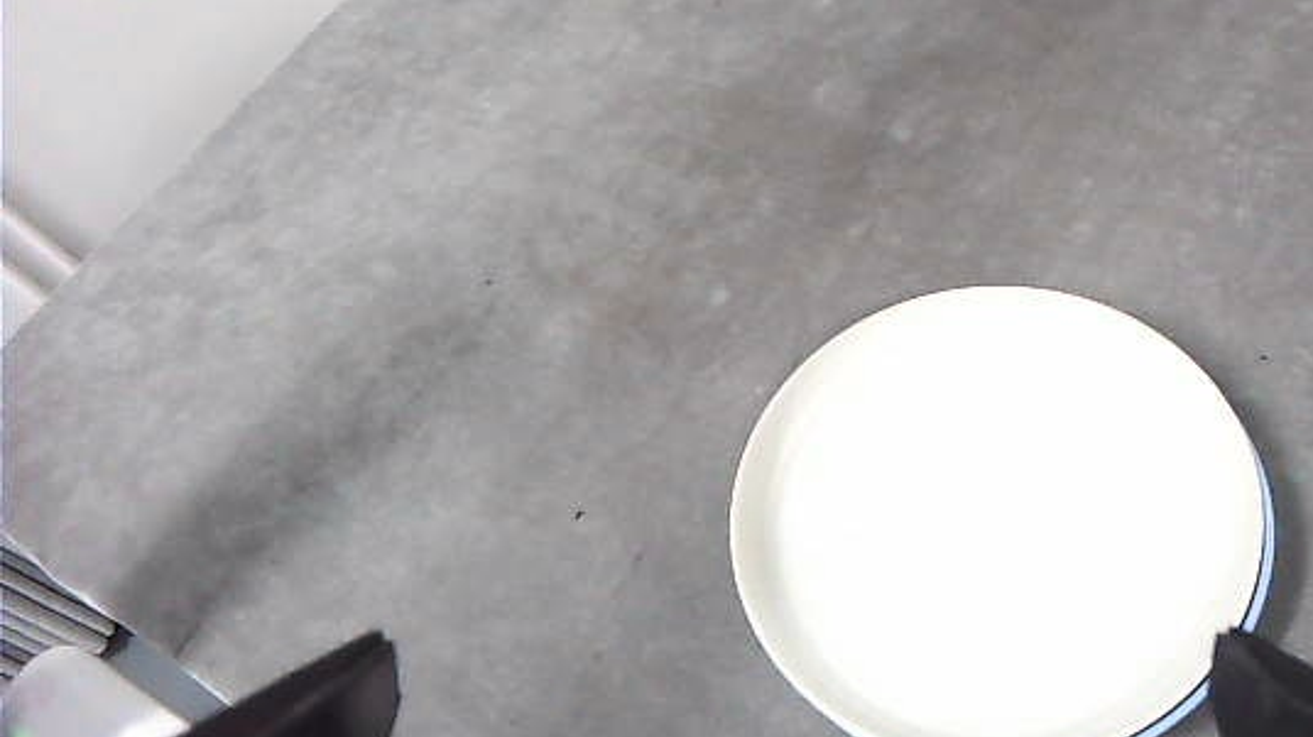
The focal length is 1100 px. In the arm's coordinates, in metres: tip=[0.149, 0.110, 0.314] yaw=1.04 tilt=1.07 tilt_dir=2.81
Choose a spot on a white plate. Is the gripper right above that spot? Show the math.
White plate: pixel (1003, 522)
Where the gripper would land: below the image
Gap right in the image ≈ -0.013 m
Gap up in the image ≈ 0.185 m
Image right, in the arm's axes = (cos(yaw), sin(yaw)) = (cos(1.04), sin(1.04)) = (0.506, 0.862)
Image up, in the arm's axes = (-sin(yaw), cos(yaw)) = (-0.862, 0.506)
Move = gap right × image right + gap up × image up = -0.013 × (0.506, 0.862) + 0.185 × (-0.862, 0.506) = (-0.166, 0.082) m
Target = tip + move = (0.149, 0.110) + (-0.166, 0.082) = (-0.017, 0.192) m
Length of the move = √((-0.166)² + 0.082²) = 0.185 m
Lined up (within 0.02 m)? 0.185 ≥ 0.02, so no
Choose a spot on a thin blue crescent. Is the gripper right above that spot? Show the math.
Thin blue crescent: pixel (1267, 544)
Where the gripper would land: below the image
Gap right in the image ≈ 0.081 m
Gap up in the image ≈ 0.156 m
Image right, in the arm's axes = (cos(yaw), sin(yaw)) = (cos(1.04), sin(1.04)) = (0.506, 0.862)
Image up, in the arm's axes = (-sin(yaw), cos(yaw)) = (-0.862, 0.506)
Move = gap right × image right + gap up × image up = 0.081 × (0.506, 0.862) + 0.156 × (-0.862, 0.506) = (-0.093, 0.149) m
Target = tip + move = (0.149, 0.110) + (-0.093, 0.149) = (0.056, 0.259) m
Length of the move = √((-0.093)² + 0.149²) = 0.176 m
Lined up (within 0.02 m)? 0.176 ≥ 0.02, so no
